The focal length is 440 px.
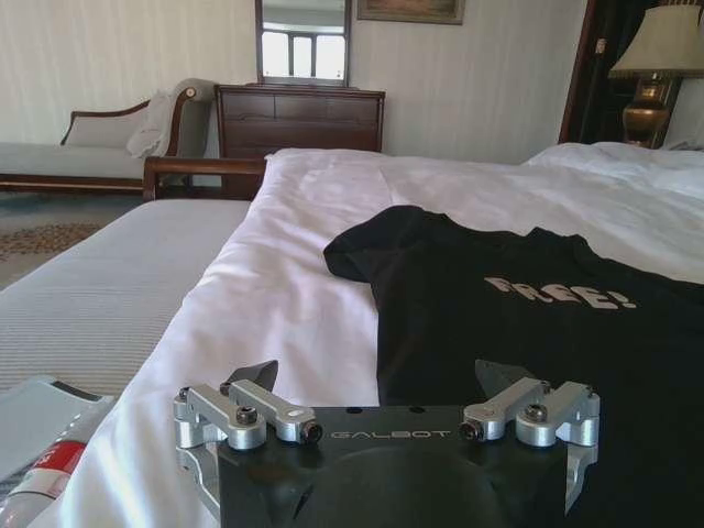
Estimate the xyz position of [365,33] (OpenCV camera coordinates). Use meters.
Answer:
(0.081, -1.789, 3.265)

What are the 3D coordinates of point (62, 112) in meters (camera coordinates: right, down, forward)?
(-2.268, -1.217, 3.325)

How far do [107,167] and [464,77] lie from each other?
106.99 inches

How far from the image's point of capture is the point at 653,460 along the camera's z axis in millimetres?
271

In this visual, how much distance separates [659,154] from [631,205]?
2.619 feet

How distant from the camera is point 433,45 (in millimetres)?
3330

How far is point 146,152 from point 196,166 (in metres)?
1.52

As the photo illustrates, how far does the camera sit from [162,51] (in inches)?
126.63

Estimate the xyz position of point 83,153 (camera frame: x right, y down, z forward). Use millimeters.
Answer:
(-1824, -781, 2883)

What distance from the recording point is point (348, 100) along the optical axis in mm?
2977

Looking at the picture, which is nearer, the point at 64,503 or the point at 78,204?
the point at 64,503

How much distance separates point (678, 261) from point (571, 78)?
3.36 m

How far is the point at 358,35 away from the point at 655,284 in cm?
328.8

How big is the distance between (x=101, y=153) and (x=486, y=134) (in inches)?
114.62

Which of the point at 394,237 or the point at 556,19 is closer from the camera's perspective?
the point at 394,237

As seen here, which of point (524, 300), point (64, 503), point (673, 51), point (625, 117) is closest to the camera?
point (64, 503)

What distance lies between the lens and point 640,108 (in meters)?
2.34

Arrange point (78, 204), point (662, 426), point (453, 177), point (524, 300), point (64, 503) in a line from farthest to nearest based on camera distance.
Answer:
point (78, 204), point (453, 177), point (524, 300), point (662, 426), point (64, 503)

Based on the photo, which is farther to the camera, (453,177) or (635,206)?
(453,177)

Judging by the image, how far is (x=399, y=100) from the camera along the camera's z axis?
345.6 cm

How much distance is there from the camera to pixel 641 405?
31.7 cm

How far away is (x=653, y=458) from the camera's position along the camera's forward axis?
273 millimetres

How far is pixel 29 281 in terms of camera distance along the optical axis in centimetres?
88.5
